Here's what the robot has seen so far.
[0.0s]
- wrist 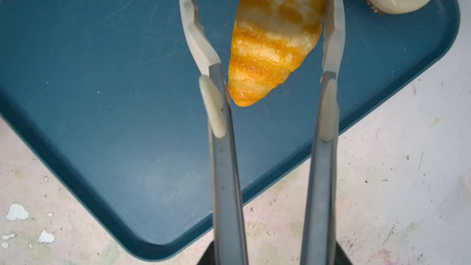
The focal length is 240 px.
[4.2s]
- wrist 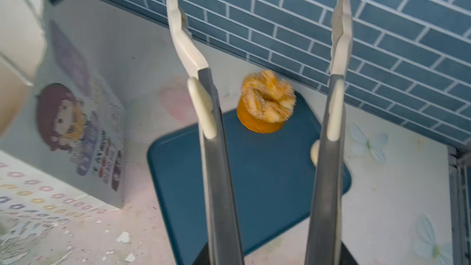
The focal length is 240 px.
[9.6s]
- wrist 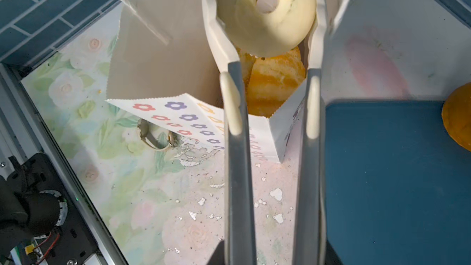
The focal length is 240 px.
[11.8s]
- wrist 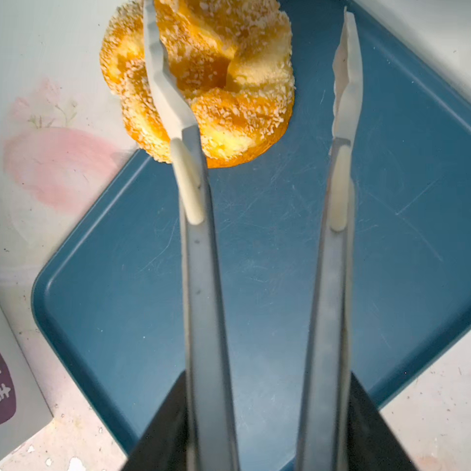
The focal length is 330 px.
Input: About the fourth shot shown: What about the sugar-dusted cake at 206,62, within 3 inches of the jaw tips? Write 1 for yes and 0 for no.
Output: 0
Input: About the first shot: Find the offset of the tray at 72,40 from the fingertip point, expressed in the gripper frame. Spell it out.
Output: Seven inches to the left, two inches up, six inches forward.
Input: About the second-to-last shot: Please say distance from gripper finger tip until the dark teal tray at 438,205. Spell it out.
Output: Sixteen inches.
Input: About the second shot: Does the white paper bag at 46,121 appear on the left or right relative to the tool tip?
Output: Left.
